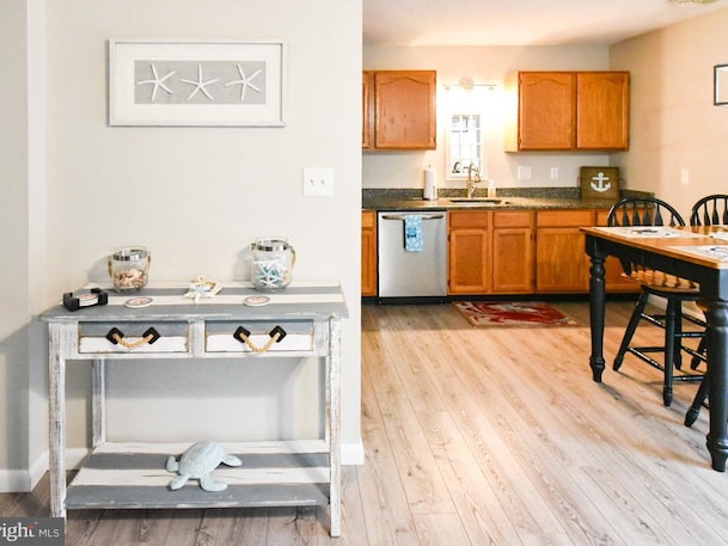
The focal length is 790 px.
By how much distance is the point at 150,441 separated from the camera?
3.04 meters

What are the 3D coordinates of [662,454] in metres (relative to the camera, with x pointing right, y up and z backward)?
(1.25, -0.76, -3.31)

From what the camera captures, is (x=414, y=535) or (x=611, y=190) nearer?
(x=414, y=535)

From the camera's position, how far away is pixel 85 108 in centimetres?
292

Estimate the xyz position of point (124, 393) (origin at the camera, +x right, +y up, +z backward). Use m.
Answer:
(-0.91, -0.46, -3.02)

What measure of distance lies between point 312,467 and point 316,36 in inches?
61.9

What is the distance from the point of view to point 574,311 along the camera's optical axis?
20.7 ft

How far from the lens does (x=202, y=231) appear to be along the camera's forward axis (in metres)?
3.01

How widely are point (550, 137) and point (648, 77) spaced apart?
910 mm

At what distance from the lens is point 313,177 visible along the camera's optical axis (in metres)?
3.00

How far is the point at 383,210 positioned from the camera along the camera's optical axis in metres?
6.36

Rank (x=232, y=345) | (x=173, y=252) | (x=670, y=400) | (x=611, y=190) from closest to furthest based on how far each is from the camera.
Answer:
(x=232, y=345), (x=173, y=252), (x=670, y=400), (x=611, y=190)

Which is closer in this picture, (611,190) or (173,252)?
(173,252)

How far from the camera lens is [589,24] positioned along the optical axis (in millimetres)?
6035

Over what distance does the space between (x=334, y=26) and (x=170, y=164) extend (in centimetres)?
80

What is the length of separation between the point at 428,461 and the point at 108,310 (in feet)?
4.72

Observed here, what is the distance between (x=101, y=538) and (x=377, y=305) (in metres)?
4.21

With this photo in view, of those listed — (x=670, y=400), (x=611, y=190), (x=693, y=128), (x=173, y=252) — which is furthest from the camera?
(x=611, y=190)

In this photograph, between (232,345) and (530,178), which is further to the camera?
(530,178)

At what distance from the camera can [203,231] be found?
3.01m

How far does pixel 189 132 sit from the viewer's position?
117 inches

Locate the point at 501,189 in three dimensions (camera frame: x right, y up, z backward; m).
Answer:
(1.25, 0.76, -7.21)

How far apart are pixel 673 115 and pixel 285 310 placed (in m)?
4.60
